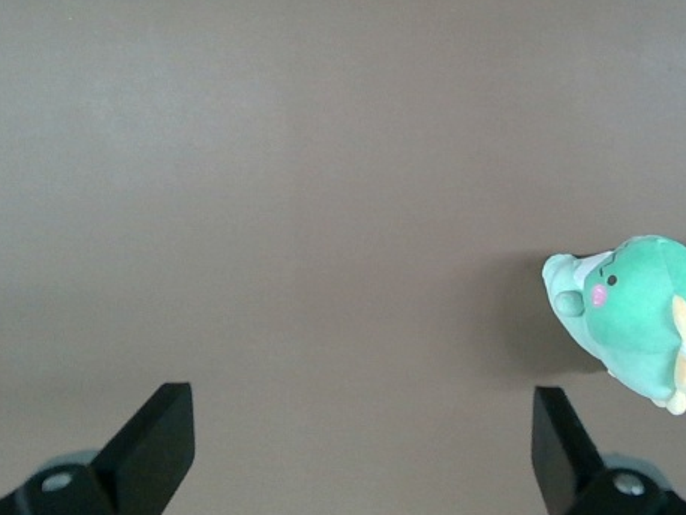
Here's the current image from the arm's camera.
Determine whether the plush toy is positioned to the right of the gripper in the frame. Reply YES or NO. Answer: YES
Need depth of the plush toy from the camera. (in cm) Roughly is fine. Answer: 42 centimetres
